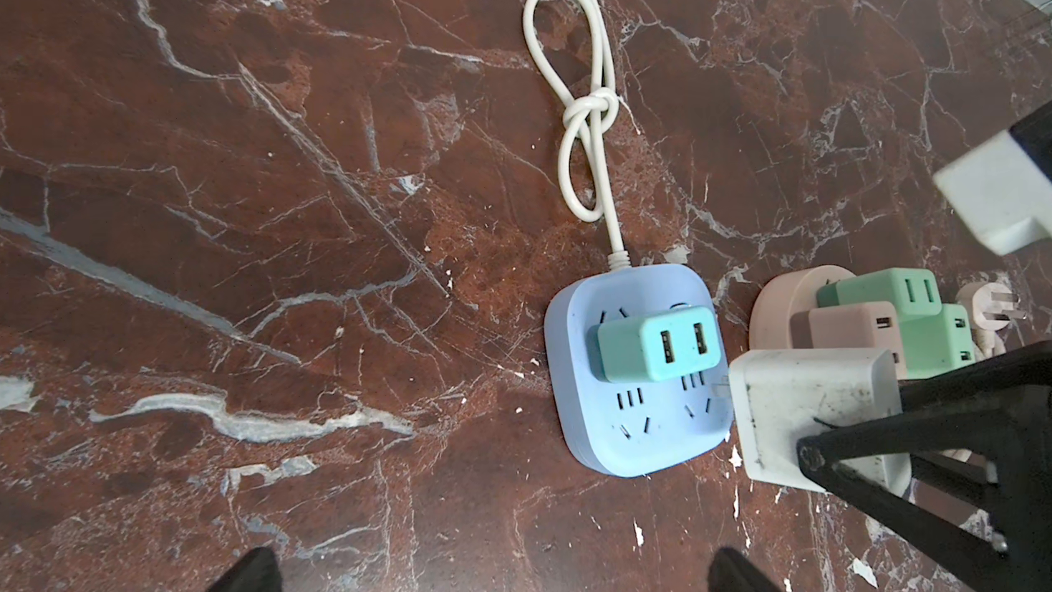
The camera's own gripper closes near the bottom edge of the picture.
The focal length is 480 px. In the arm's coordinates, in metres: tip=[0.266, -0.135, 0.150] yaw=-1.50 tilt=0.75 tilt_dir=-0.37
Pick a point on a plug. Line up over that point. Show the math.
Plug: pixel (662, 345)
Spot straight below the gripper: (379, 482)
Offset right in the picture: about 0.101 m
Offset up in the picture: about 0.055 m
Picture right, in the arm's axes = (cos(yaw), sin(yaw)) = (cos(-1.50), sin(-1.50)) = (0.071, -0.997)
Picture up, in the arm's axes = (-sin(yaw), cos(yaw)) = (0.997, 0.071)
Move = offset right * picture right + offset up * picture up = 0.101 * (0.071, -0.997) + 0.055 * (0.997, 0.071) = (0.062, -0.097) m
New position = tip + move = (0.266, -0.135) + (0.062, -0.097) = (0.328, -0.232) m
Distance to move = sqrt(0.062^2 + (-0.097)^2) = 0.115 m
Lined up already (within 0.02 m)? 0.115 >= 0.02, so no
